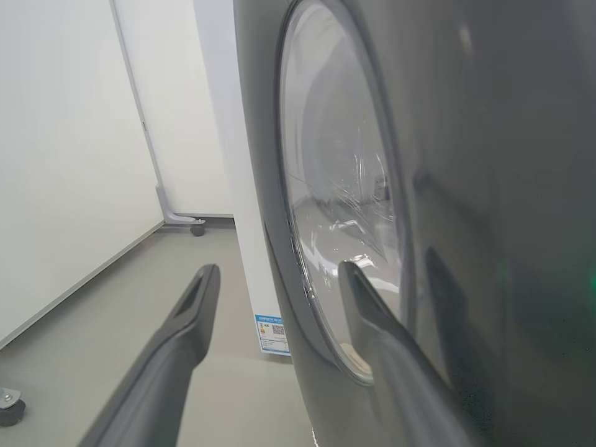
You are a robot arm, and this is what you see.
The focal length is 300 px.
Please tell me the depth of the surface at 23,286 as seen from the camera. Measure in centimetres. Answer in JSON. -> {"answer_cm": 77.0}
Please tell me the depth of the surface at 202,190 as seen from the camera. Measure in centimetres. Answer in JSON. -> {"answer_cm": 130.8}
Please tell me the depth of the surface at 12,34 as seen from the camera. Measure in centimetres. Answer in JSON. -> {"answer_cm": 72.7}
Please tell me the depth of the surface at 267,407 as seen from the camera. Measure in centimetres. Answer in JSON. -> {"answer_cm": 58.8}
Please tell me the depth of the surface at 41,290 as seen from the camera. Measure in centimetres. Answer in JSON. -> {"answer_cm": 82.3}
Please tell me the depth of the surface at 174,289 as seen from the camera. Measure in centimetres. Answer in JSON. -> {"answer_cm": 97.9}
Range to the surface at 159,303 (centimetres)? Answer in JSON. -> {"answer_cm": 91.4}
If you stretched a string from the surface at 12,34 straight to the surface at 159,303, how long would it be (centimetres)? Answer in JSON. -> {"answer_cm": 83.1}
